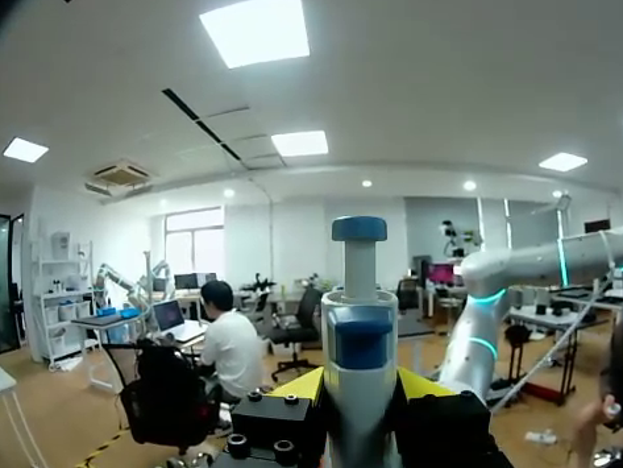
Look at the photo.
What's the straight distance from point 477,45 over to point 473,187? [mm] Around 3653mm.
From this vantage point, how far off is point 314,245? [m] It's 5.330m away.
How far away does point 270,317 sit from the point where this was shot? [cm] Close to 319.7cm.
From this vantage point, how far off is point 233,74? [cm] Roughly 183.5cm from the viewpoint.
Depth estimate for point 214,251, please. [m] It's roughly 5.594m from the lens.
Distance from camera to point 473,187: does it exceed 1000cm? No.
